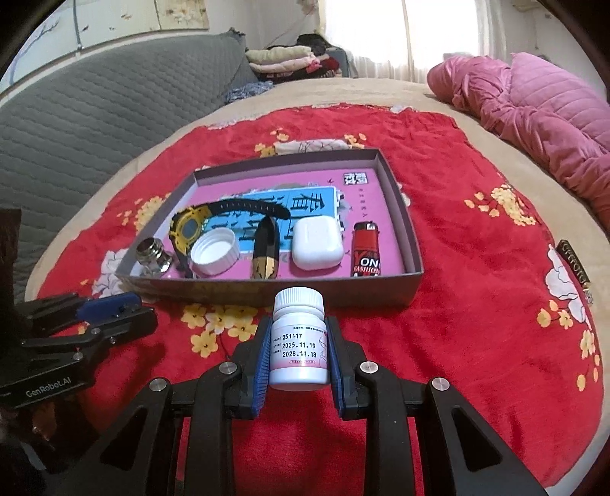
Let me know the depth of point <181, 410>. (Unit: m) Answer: 0.062 metres
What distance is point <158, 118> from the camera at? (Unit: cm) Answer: 74.1 centimetres
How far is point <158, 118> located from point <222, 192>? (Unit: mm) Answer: 824 millimetres
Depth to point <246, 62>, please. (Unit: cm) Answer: 126.4 centimetres
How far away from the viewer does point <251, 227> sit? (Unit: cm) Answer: 25.4 centimetres
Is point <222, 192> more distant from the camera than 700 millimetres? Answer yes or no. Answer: No
